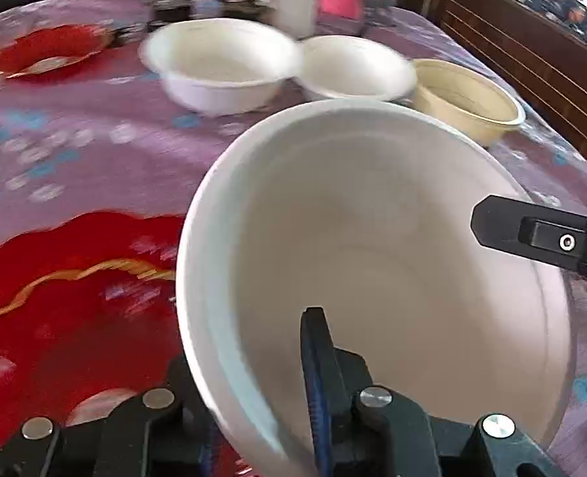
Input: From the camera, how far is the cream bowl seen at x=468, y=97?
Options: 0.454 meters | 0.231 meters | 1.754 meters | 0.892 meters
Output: 0.454 meters
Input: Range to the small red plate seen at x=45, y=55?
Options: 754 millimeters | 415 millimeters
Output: 415 millimeters
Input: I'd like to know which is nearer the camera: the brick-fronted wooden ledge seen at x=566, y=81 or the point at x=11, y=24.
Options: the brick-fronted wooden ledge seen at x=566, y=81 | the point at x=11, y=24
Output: the point at x=11, y=24
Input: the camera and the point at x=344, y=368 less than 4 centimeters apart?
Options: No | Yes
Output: No
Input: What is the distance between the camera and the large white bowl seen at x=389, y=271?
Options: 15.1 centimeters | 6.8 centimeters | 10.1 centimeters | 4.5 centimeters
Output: 15.1 centimeters
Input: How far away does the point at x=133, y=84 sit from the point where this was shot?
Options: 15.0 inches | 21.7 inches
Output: 15.0 inches
